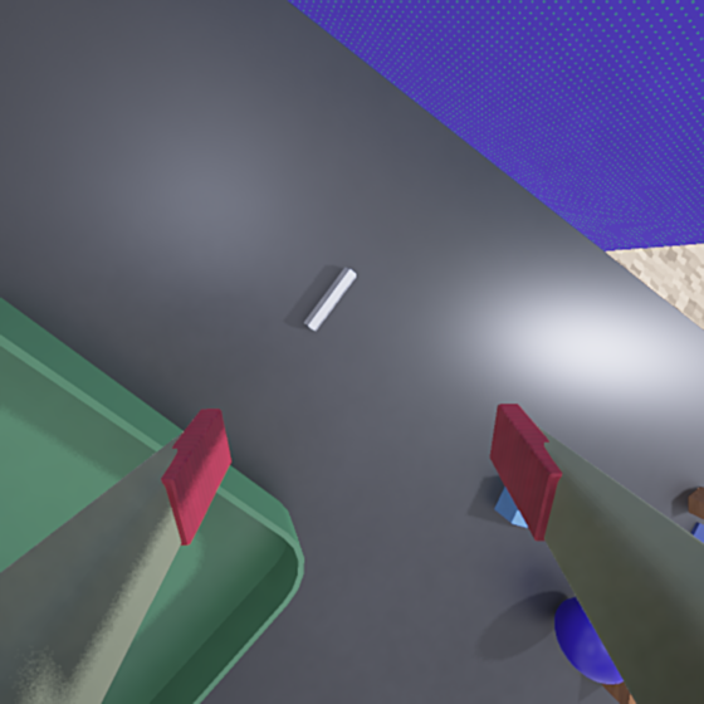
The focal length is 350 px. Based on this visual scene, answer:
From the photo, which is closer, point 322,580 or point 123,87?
point 123,87

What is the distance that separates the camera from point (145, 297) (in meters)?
0.180

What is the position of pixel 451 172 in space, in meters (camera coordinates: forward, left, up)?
(0.231, -0.066, 0.119)

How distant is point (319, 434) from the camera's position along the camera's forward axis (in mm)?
231

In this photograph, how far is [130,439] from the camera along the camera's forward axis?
0.187 m

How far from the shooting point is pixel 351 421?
0.780 feet

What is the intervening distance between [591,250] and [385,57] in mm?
484

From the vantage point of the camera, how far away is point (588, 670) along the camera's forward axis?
1.051ft

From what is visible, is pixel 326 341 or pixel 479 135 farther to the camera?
pixel 479 135

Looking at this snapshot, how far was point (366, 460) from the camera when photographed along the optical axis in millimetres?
248

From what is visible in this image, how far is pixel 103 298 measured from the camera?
17.3 centimetres

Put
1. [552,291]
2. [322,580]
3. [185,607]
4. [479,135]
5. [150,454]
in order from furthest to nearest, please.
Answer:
[479,135]
[552,291]
[322,580]
[185,607]
[150,454]

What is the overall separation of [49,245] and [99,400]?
0.252 ft

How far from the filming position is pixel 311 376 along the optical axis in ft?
0.725

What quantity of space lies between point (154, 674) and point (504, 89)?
757 millimetres

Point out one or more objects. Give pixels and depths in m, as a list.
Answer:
- ball [583, 644]: 0.323 m

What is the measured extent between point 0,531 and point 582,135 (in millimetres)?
786

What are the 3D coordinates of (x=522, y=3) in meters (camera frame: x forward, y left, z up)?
(0.402, -0.197, 0.403)
